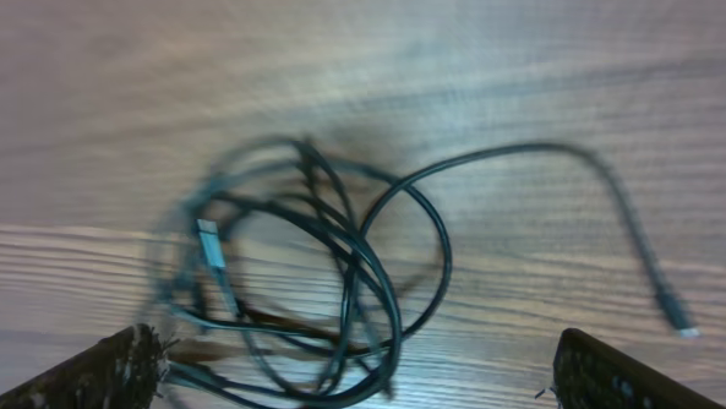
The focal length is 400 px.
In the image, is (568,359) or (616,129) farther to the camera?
(616,129)

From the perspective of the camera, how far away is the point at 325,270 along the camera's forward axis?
0.830ft

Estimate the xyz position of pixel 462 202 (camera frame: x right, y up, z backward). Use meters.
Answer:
(0.061, 0.001, -0.243)

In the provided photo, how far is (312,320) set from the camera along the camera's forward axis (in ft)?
0.84

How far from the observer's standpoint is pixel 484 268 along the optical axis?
0.809 feet

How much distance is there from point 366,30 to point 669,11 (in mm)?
173

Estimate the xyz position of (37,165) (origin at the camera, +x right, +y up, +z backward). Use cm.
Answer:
(-21.3, 2.5, -25.7)

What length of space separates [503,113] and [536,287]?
0.11 m

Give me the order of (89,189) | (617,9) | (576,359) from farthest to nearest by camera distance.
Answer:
(89,189), (617,9), (576,359)

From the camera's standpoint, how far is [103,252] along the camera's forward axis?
0.26 m

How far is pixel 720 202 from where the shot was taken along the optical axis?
233mm

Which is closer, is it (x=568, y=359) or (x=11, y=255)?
(x=568, y=359)

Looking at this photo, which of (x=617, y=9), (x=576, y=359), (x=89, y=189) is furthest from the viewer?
(x=89, y=189)

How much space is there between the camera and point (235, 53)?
242mm

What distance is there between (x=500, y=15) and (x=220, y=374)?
0.29 m

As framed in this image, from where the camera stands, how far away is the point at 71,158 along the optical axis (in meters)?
0.26

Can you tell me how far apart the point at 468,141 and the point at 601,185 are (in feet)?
0.28

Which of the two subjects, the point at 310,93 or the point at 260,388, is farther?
the point at 260,388

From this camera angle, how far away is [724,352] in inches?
9.56

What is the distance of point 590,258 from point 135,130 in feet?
0.97

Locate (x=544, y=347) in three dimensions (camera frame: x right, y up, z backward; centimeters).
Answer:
(11.5, -9.0, -25.0)

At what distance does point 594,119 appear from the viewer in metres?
0.23

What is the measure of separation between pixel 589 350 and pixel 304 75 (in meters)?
0.21
